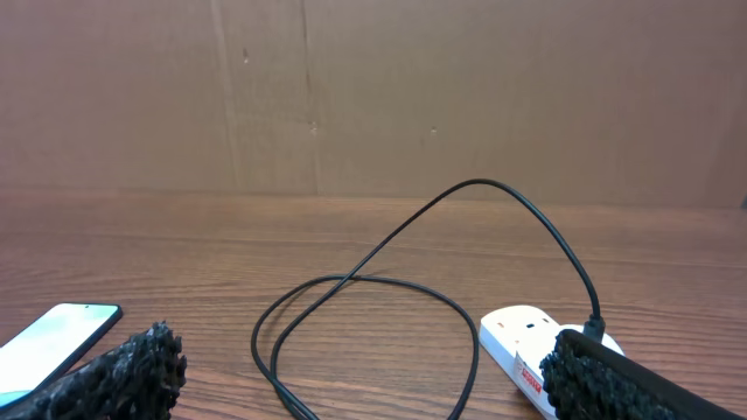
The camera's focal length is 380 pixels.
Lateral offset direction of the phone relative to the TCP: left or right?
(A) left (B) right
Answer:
(A)
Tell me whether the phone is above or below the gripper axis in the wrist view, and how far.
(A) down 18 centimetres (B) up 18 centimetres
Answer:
(A)
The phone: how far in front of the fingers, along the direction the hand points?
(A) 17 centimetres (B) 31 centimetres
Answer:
(A)
